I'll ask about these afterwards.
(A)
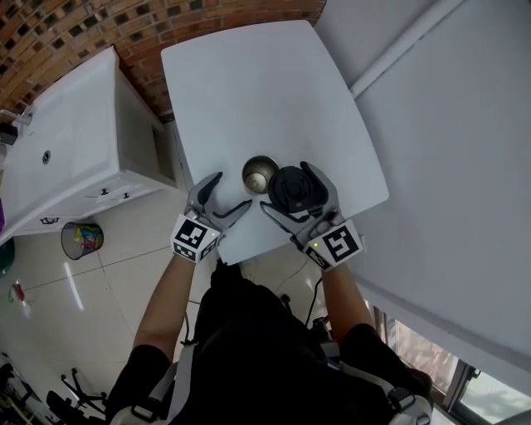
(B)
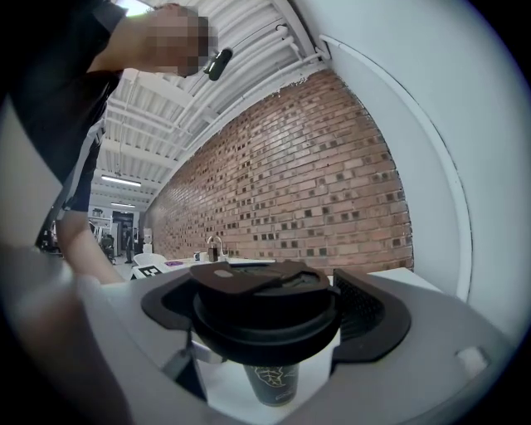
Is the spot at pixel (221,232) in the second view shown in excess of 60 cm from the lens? yes
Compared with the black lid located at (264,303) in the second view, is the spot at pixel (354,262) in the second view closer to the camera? no
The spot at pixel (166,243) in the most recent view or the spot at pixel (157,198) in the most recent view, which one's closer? the spot at pixel (166,243) in the most recent view
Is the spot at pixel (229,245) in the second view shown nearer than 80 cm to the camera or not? no
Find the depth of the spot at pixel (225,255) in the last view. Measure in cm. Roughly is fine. 103 cm
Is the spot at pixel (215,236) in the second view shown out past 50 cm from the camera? yes
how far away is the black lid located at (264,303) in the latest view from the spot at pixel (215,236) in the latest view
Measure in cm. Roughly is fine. 129 cm
